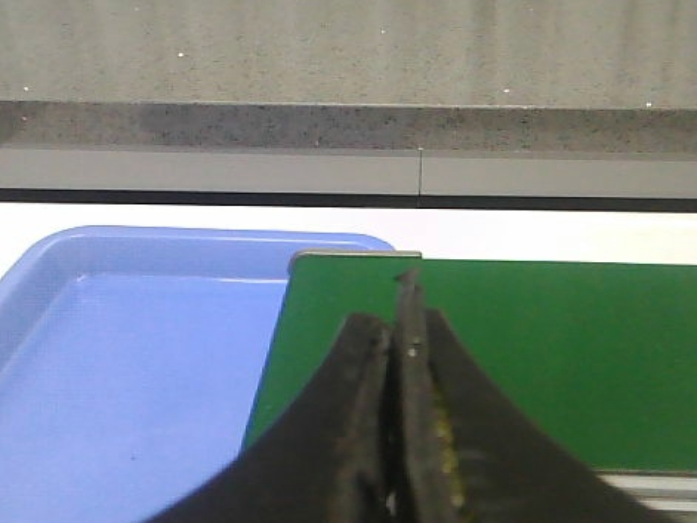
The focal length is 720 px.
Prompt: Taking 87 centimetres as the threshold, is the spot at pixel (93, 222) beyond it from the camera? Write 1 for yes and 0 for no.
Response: 0

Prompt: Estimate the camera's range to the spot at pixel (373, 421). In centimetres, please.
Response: 9.2 centimetres

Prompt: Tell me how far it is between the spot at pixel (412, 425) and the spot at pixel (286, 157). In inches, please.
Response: 20.6 inches

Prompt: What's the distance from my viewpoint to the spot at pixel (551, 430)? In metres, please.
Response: 0.323 metres

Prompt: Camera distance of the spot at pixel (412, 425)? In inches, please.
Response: 3.6 inches

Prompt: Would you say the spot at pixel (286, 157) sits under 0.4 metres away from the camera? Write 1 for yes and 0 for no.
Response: 0

